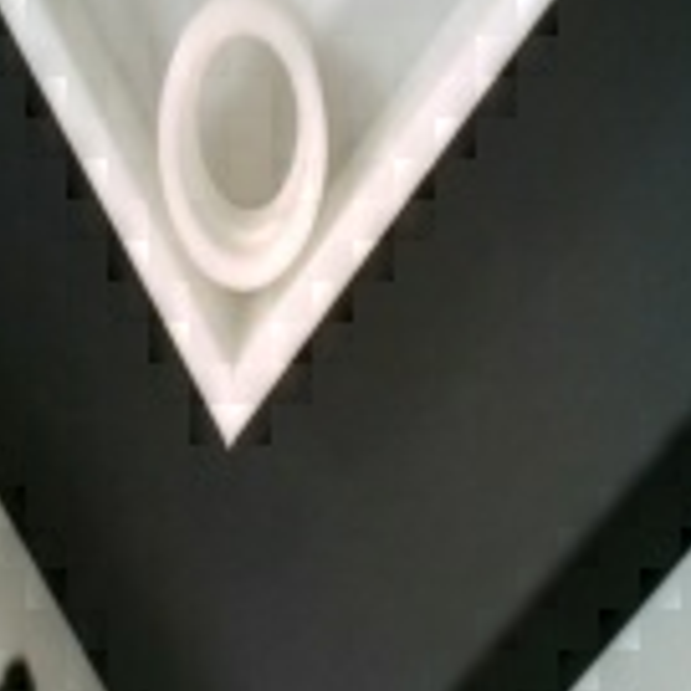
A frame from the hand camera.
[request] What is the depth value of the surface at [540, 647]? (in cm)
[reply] 21.3 cm
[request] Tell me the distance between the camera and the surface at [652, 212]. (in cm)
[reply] 19.5 cm
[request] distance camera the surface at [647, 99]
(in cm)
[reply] 19.0 cm
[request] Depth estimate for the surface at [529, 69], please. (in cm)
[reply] 18.6 cm
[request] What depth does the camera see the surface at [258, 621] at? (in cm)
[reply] 20.6 cm
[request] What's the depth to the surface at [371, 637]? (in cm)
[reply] 20.9 cm
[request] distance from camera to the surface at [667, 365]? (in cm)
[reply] 20.2 cm
